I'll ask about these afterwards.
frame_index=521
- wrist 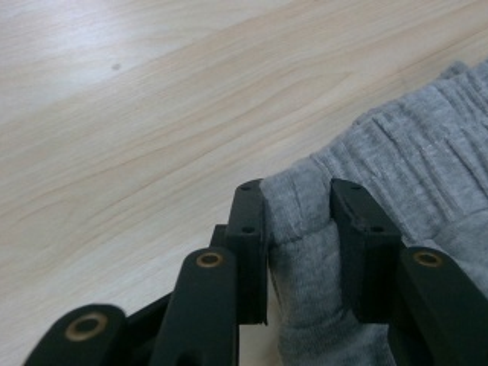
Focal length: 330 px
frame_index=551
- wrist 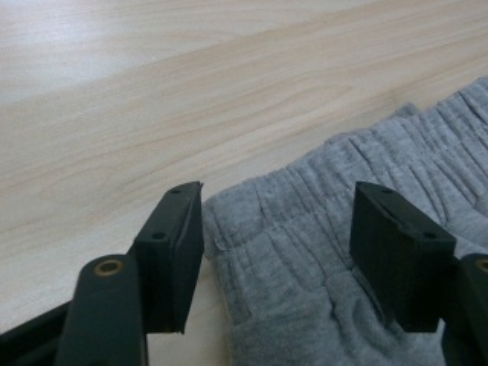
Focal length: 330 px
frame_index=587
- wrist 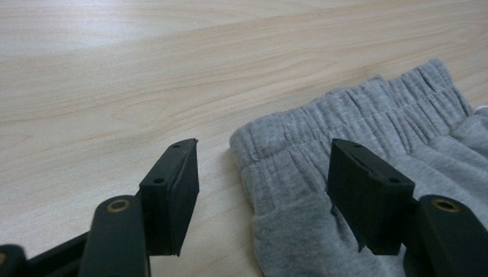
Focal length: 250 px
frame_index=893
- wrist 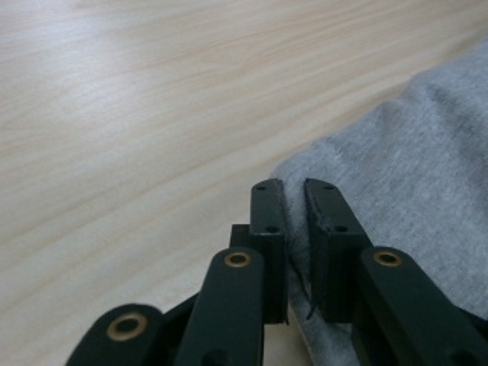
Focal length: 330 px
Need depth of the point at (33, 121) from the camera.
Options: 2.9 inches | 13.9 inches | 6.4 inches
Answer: 6.4 inches
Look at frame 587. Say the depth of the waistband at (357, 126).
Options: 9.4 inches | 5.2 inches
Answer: 5.2 inches
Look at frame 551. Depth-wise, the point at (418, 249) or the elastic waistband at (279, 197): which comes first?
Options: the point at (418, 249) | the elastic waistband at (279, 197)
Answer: the point at (418, 249)
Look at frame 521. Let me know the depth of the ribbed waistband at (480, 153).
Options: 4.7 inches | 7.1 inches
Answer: 4.7 inches
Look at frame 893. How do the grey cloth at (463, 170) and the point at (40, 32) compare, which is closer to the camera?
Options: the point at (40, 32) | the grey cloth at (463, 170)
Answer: the grey cloth at (463, 170)
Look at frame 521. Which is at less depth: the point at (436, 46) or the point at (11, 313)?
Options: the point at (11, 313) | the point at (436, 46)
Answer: the point at (11, 313)
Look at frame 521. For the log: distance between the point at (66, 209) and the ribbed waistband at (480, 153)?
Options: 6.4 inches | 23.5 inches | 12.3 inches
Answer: 6.4 inches
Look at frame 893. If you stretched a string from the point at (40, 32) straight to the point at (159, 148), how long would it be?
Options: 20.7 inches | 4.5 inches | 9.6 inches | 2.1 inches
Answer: 4.5 inches
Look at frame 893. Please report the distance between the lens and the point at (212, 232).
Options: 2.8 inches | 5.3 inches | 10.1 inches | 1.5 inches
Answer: 5.3 inches
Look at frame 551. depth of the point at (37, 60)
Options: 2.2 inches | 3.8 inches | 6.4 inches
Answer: 6.4 inches
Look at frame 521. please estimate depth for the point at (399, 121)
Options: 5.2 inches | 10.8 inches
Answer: 5.2 inches
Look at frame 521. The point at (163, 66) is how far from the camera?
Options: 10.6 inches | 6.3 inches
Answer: 6.3 inches
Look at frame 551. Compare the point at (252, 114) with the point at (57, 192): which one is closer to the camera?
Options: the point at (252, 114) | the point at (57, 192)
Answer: the point at (57, 192)
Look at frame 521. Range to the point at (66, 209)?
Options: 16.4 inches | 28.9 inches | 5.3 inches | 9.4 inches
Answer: 5.3 inches
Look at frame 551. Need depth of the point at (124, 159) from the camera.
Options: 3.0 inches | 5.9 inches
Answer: 5.9 inches
